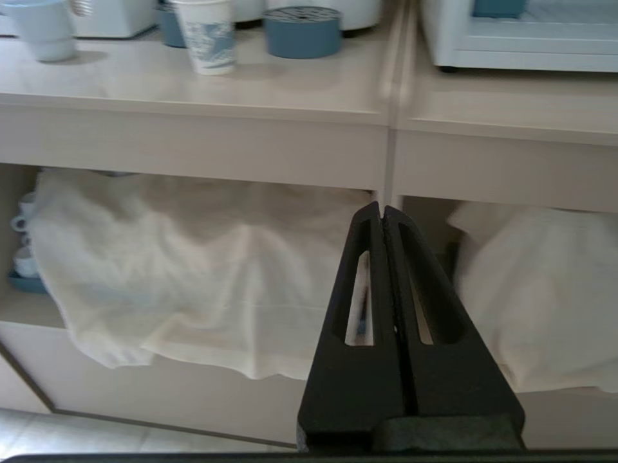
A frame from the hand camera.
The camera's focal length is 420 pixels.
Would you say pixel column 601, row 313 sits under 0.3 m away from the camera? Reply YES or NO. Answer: NO
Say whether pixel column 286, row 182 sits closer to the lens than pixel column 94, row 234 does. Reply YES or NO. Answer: YES
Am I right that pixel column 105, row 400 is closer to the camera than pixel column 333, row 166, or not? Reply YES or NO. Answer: NO
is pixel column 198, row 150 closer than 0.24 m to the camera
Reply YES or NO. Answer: NO
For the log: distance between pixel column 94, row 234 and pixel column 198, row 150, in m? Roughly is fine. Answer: 0.44
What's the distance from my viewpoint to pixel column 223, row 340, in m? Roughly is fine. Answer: 0.83
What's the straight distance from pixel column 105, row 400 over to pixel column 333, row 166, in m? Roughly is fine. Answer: 0.91
